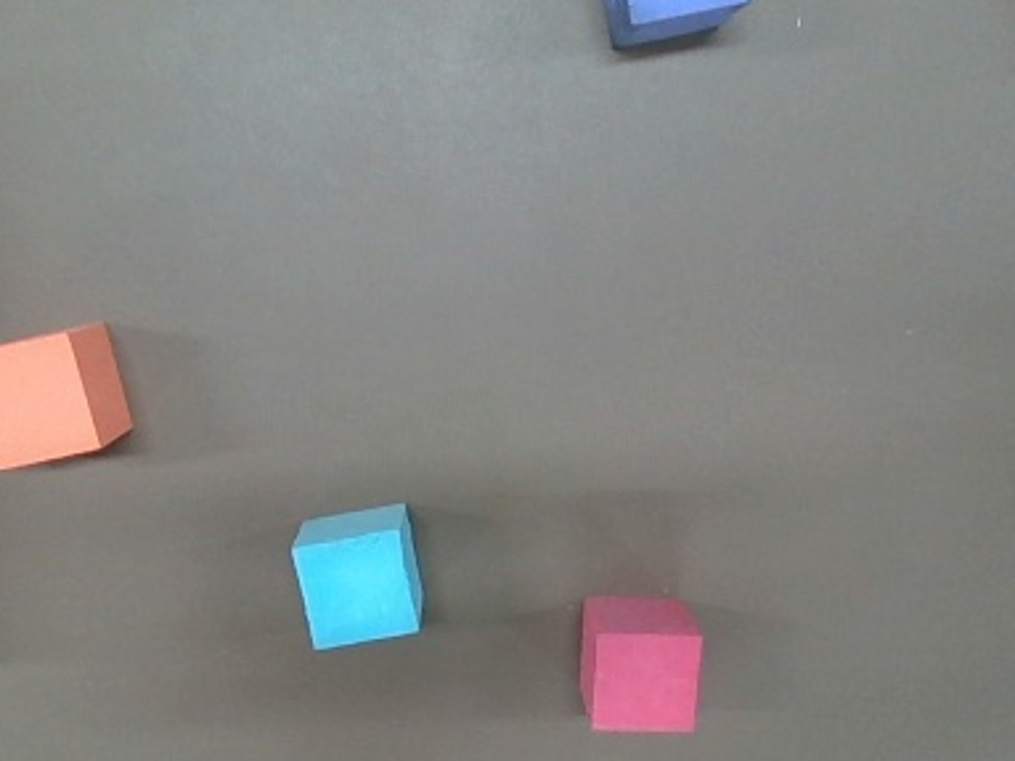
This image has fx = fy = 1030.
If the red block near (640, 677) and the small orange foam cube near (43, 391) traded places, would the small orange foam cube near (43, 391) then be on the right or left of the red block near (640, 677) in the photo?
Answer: right
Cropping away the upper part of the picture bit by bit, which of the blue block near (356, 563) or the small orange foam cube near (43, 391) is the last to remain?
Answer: the blue block
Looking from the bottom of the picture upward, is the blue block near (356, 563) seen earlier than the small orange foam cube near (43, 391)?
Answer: yes
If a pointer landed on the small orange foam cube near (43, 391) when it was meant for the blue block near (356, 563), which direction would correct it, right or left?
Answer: right
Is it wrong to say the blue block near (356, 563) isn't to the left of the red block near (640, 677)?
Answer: yes
